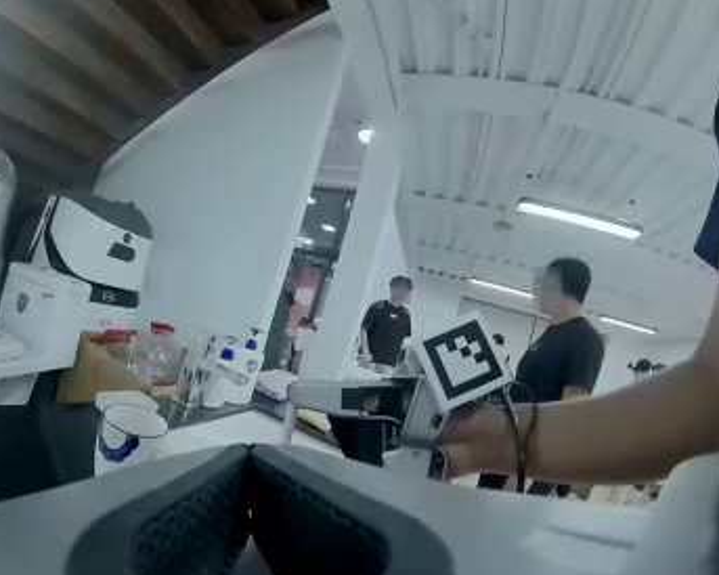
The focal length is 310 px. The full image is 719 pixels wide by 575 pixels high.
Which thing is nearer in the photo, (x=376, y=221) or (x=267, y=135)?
(x=267, y=135)

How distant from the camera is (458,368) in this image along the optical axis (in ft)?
0.85

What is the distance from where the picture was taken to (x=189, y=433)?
0.49 m

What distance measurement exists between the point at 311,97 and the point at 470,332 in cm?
171.6

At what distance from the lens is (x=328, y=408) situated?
27.7 centimetres

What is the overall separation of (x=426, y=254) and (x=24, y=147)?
522.6 cm

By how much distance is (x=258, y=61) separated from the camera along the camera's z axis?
67.48 inches

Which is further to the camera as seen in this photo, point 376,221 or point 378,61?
point 376,221

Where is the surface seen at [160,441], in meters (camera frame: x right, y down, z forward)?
(-0.202, 0.169, 0.269)

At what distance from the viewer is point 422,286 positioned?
555.4 centimetres

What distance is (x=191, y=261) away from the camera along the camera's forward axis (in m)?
1.47

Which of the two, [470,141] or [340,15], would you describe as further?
[470,141]

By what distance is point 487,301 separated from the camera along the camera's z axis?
5.38 metres

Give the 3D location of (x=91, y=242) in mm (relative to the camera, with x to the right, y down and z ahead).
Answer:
(-1170, -220, 1066)

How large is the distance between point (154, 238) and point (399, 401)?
5.862ft

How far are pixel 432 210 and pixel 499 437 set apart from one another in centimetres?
421.8

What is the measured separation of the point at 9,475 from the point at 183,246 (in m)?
1.51

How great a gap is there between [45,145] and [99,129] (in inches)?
17.53

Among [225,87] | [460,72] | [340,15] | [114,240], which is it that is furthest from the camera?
[460,72]

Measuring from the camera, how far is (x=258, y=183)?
151.3cm

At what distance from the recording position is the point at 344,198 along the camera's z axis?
476.8 cm

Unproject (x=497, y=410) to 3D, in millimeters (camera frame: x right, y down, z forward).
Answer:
(123, 102, 270)

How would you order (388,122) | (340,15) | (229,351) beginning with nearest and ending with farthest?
(229,351) < (340,15) < (388,122)
